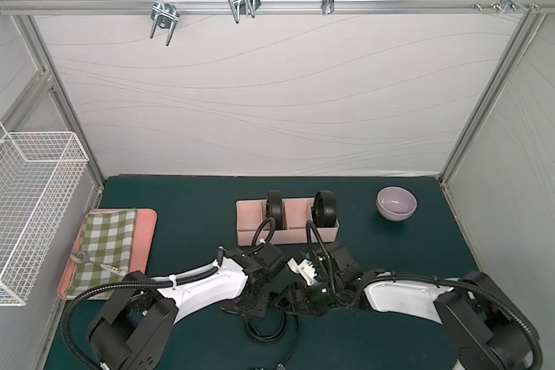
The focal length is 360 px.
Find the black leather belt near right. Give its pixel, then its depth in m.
(273, 209), 0.985 m
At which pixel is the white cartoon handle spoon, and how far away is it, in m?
(79, 257), 1.001 m
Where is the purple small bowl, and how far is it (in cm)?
(393, 203), 113.8 cm
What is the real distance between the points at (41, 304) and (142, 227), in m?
0.33
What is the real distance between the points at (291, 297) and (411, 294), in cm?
29.1
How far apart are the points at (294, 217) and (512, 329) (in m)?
0.69
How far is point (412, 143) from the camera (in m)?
1.18
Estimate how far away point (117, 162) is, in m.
1.21
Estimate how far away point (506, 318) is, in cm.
49.8
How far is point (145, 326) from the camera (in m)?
0.47
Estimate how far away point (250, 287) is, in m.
0.67
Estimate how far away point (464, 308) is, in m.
0.49
